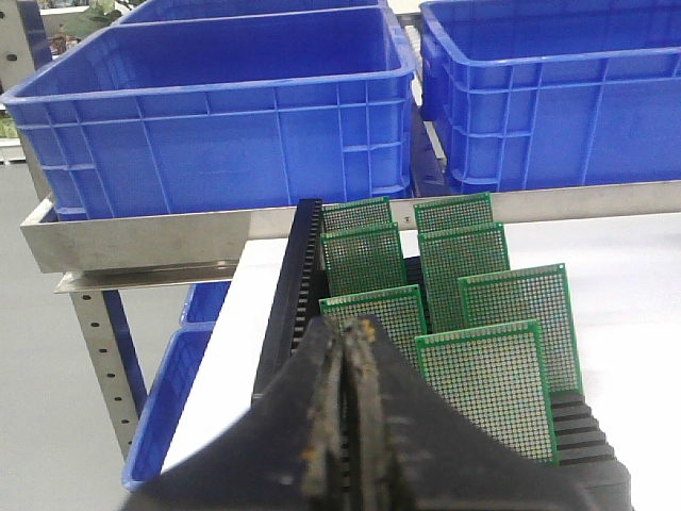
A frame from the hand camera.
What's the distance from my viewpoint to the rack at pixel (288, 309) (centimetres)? About 29.9 centimetres.
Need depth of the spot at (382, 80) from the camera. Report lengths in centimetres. About 51.7 centimetres.
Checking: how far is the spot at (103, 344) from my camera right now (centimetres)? About 81.8 centimetres.
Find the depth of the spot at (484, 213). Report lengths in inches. About 16.1 inches.
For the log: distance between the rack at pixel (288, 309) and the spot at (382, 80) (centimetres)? About 30.0 centimetres.
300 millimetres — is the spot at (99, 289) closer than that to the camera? No.
